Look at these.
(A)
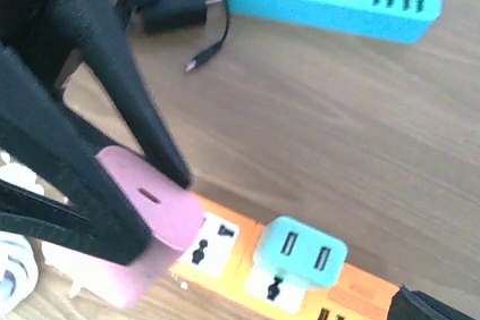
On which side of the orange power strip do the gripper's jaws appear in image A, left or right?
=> left
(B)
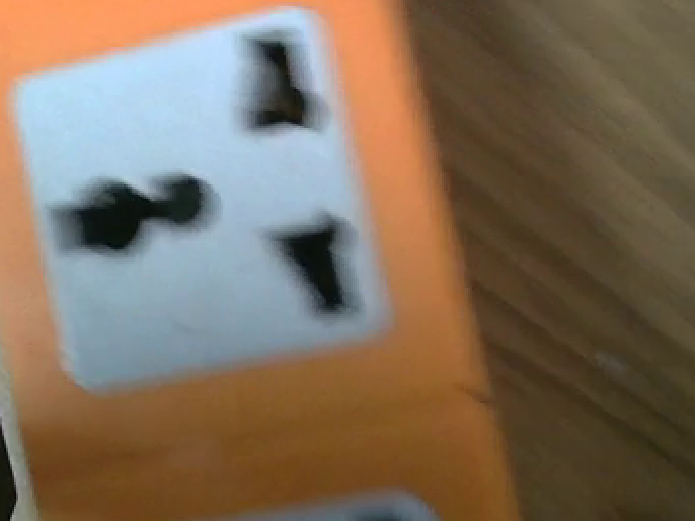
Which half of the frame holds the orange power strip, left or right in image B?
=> left
